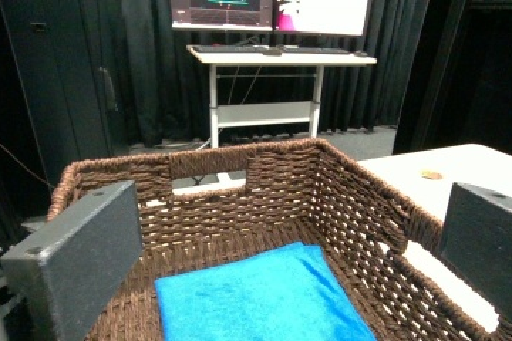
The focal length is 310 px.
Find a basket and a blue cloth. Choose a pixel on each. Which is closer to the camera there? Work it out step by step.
Basket: at (312, 199), depth ~ 38.6 cm
Blue cloth: at (270, 296), depth ~ 27.3 cm
Depths: 27.3 < 38.6
Closer to the camera: blue cloth
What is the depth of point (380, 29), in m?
2.466
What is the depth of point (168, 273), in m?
0.319
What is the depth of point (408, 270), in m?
0.253
